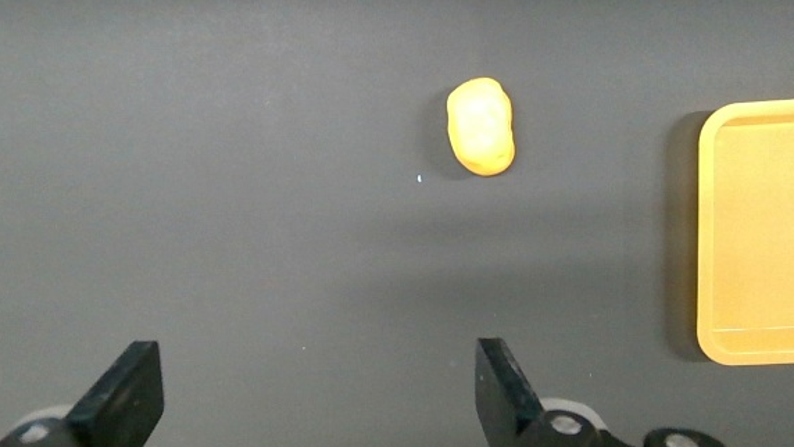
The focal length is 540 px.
(1) How much do the fingers need to go left or right to get in line with the potato @ column 480, row 127?
A: 12.7 centimeters left
B: 12.7 centimeters right
Solution: B
(2) Estimate how far from the lens the potato @ column 480, row 127 is.
A: 180.6 centimeters
B: 343.3 centimeters
C: 95.0 centimeters
D: 50.0 centimeters
Solution: D
(3) in gripper frame, up/down to the potato @ column 480, row 127?
A: 7.3 centimeters up
B: 7.3 centimeters down
Solution: A
